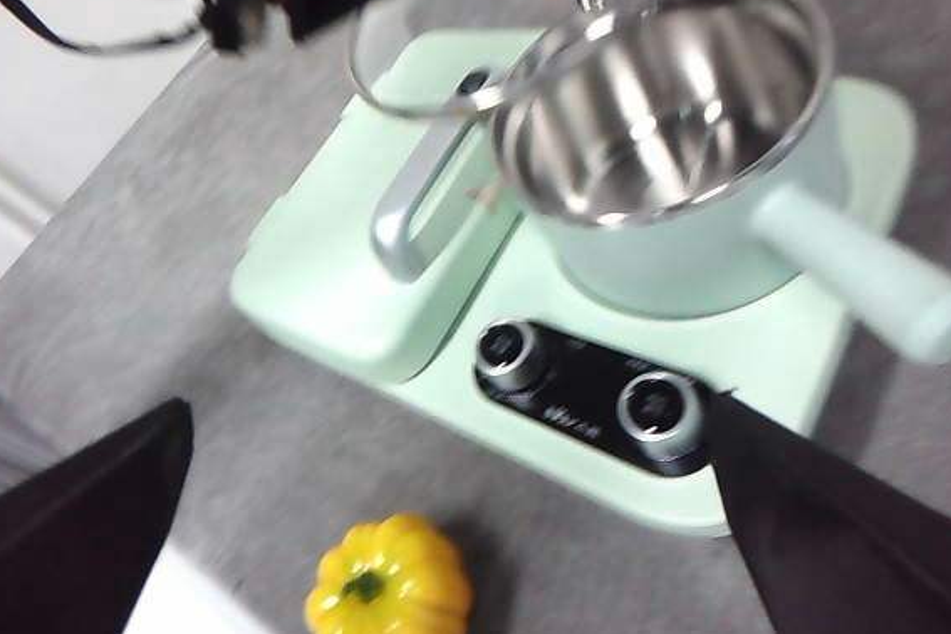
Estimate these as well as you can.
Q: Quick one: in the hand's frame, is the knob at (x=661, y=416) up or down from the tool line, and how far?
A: 11.8 centimeters down
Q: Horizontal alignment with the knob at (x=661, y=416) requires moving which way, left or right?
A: Right
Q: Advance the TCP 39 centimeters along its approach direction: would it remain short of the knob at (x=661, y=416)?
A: No
